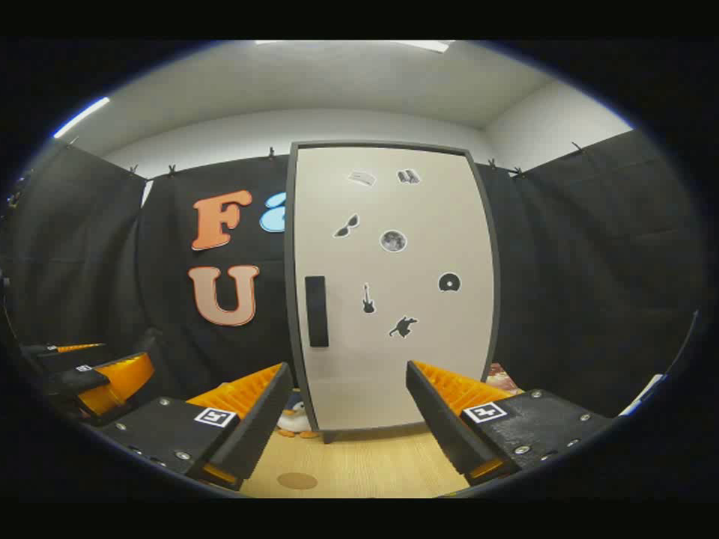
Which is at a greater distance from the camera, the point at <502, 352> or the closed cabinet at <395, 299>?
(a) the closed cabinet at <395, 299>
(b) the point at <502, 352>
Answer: b
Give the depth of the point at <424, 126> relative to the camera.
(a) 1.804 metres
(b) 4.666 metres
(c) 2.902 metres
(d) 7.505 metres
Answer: a
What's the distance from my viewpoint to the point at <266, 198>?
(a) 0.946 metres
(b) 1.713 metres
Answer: a
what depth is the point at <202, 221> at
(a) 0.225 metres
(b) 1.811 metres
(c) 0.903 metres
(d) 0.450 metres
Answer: c
